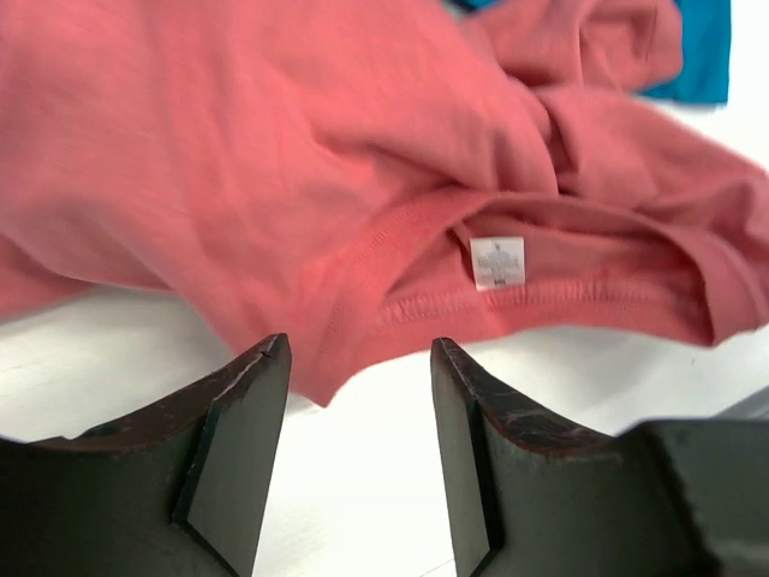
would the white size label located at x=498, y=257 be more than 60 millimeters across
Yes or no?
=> no
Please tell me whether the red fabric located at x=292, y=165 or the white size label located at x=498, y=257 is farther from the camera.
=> the white size label
